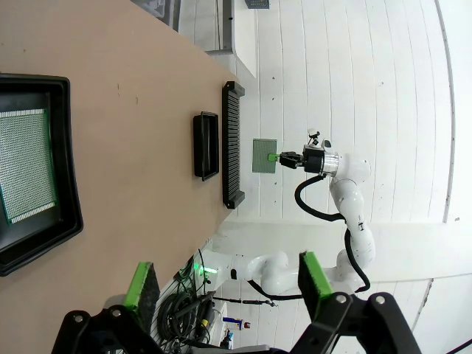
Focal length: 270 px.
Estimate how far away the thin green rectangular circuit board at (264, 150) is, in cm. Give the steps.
Actual size ≈ 11.5 cm
Endpoints: (263, 172), (265, 138)
Size in pixels = √((265 − 263)² + (172 − 138)²) = 34 px
Depth = focal length × actual size / size in pixels = 270 × 11.5 / 34 = 91.3 cm
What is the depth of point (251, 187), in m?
2.168
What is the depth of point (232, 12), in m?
1.085
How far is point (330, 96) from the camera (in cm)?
189.0
